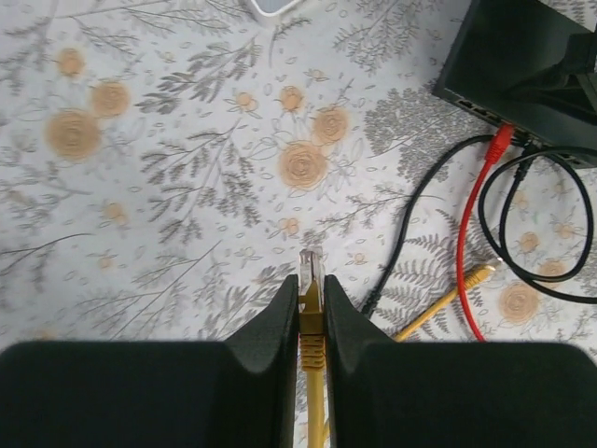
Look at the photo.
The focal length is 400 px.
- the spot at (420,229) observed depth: 13.8 in
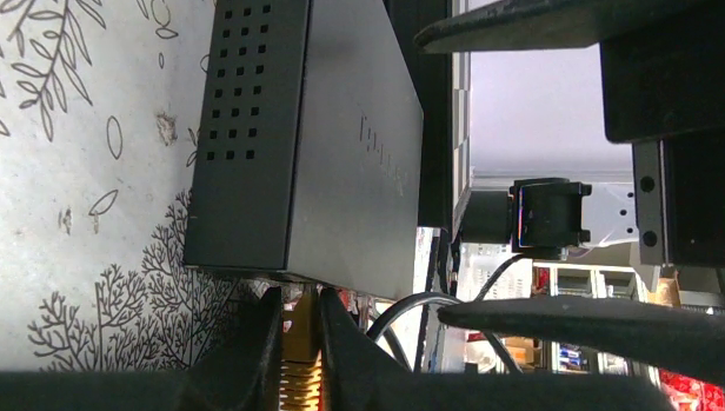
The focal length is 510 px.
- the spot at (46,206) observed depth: 2.9 in
